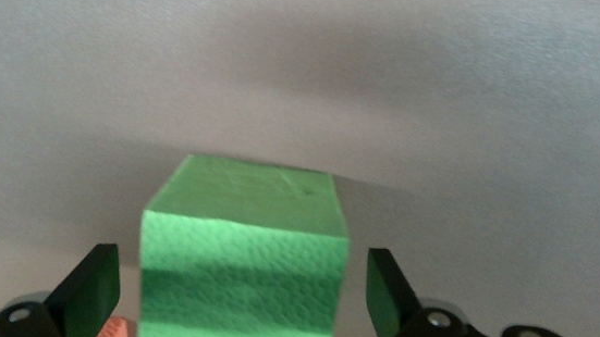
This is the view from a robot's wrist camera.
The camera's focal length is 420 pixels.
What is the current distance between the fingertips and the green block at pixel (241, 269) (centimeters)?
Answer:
About 4.2cm straight-line.
